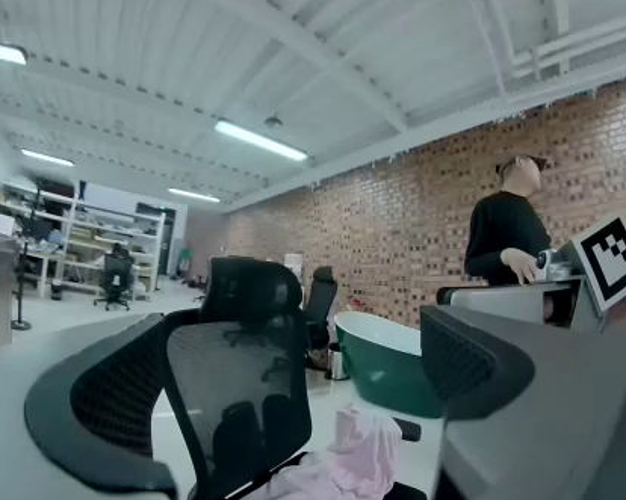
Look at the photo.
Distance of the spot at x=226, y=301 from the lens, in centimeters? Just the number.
56.2
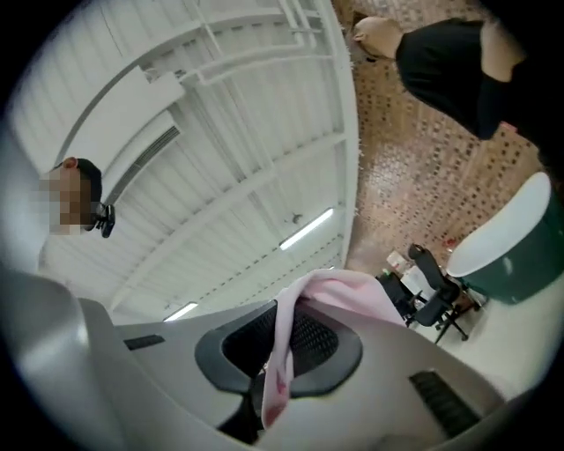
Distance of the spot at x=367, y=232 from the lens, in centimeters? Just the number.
281.4
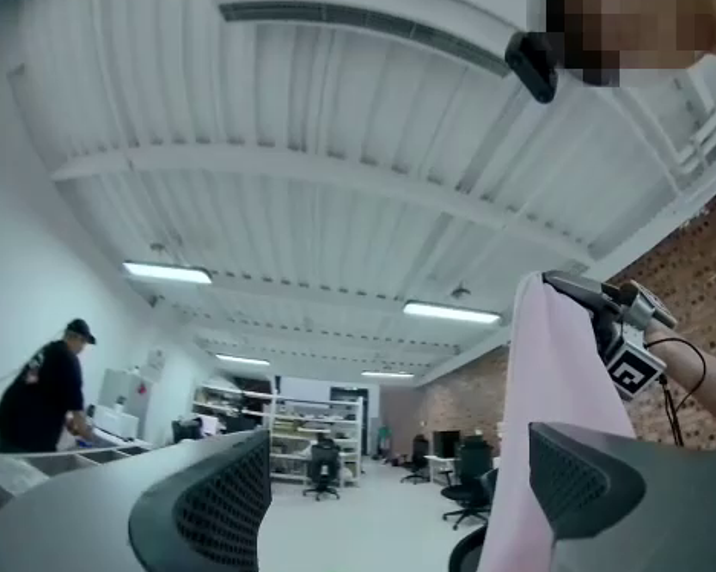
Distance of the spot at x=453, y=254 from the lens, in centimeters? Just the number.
230.3
